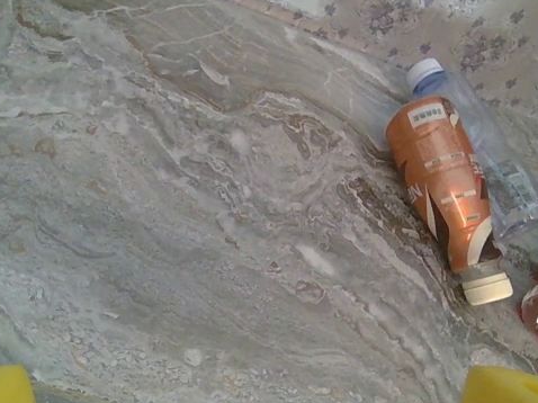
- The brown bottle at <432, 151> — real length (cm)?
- My estimate is 16.4 cm.
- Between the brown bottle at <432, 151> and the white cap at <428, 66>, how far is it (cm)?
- ~12.3 cm
